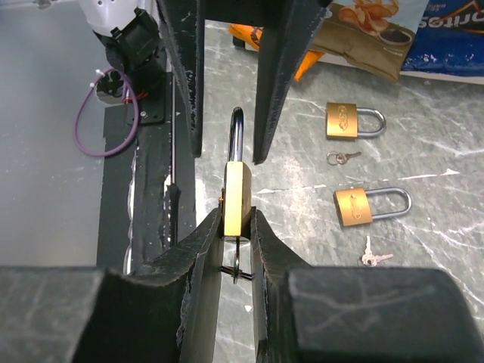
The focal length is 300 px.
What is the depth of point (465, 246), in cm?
43.5
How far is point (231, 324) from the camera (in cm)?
41.7
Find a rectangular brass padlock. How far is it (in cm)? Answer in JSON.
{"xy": [237, 198], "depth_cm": 12.2}
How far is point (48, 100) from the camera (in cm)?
57.8
